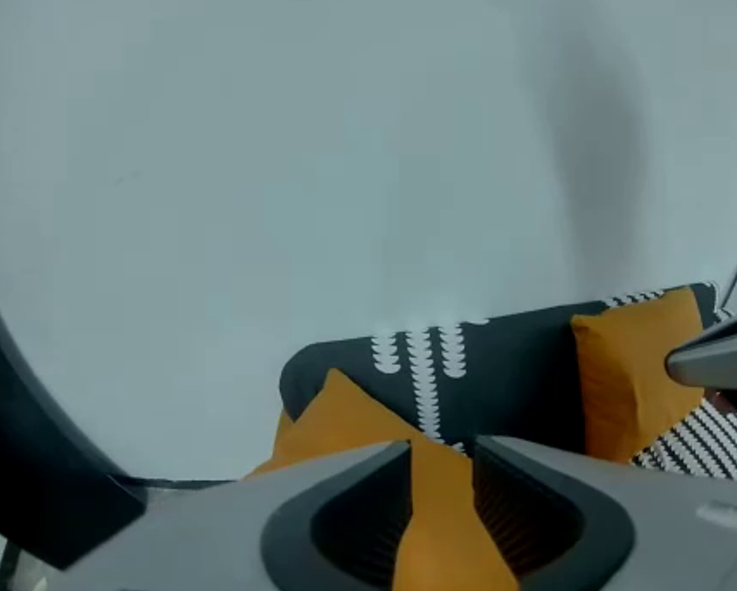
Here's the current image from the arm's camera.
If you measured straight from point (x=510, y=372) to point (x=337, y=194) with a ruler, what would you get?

~48.7cm

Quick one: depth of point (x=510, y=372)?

~49.2cm

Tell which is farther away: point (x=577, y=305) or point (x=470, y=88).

Point (x=577, y=305)

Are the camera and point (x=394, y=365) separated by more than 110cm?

No

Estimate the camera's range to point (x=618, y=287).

~50.5cm

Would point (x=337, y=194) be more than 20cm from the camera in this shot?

Yes

